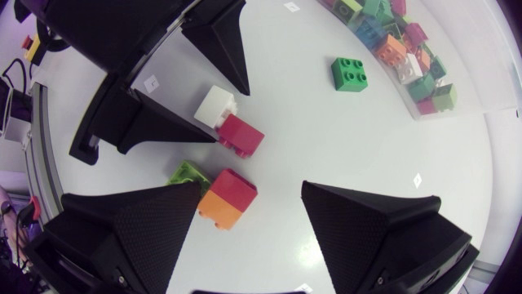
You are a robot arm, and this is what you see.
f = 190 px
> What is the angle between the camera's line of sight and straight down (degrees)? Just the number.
6
